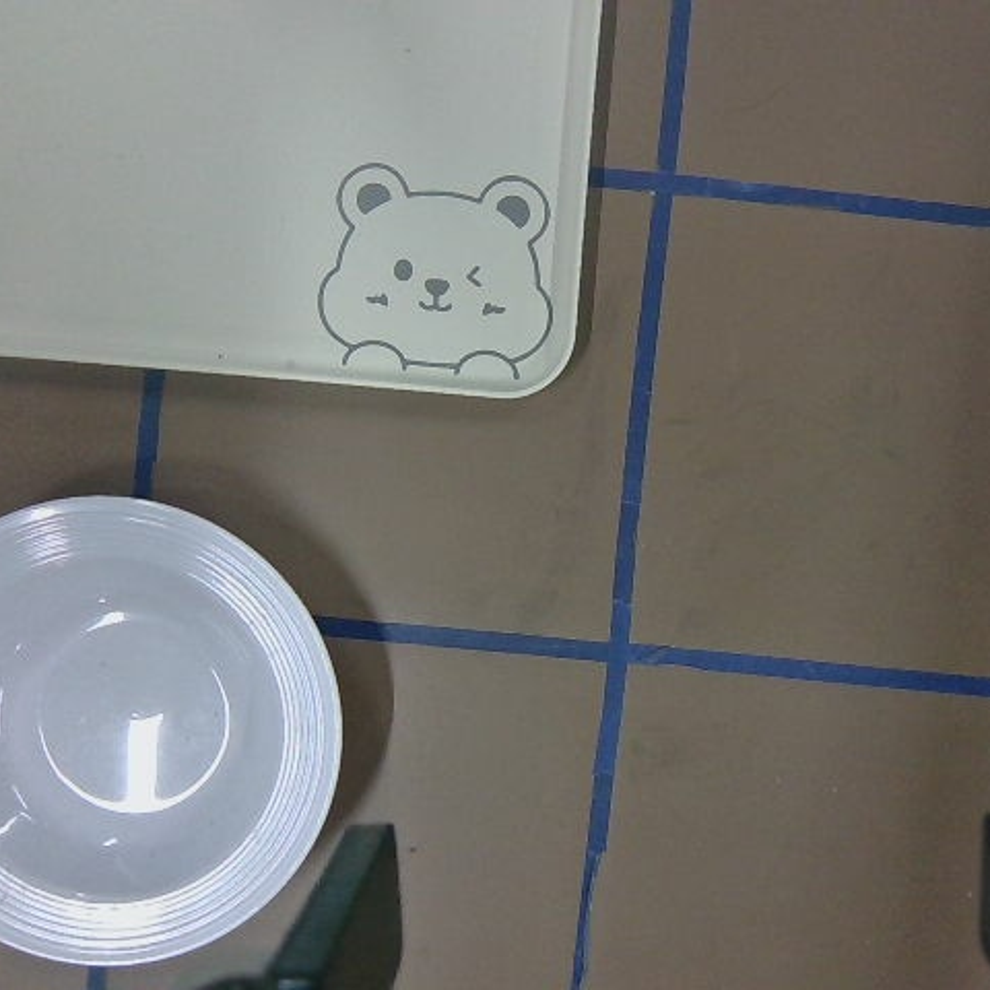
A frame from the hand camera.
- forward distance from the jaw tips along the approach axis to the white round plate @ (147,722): 31.3 cm
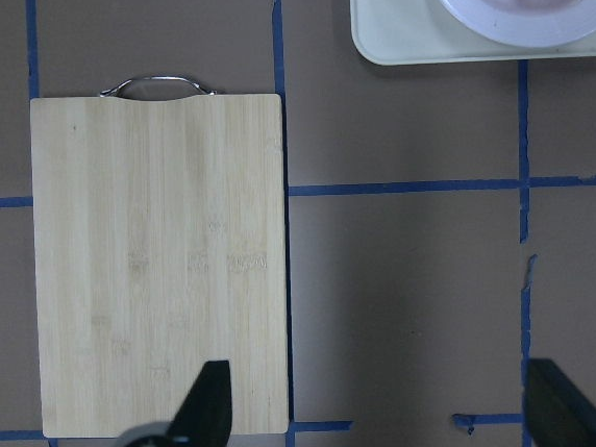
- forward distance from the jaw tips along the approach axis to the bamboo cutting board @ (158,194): 31.4 cm
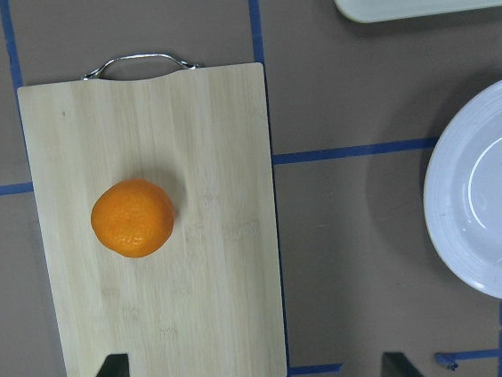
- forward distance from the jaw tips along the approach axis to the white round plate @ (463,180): 25.9 cm
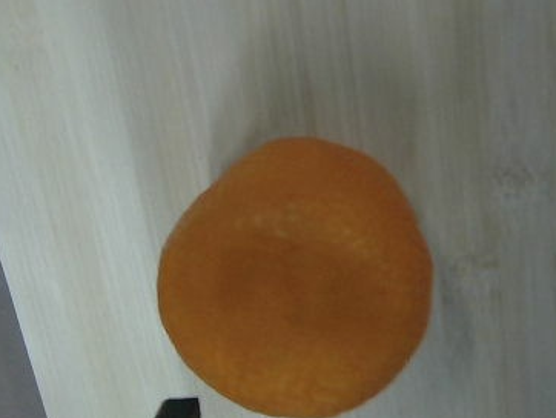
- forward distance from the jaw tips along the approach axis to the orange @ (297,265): 1.1 cm
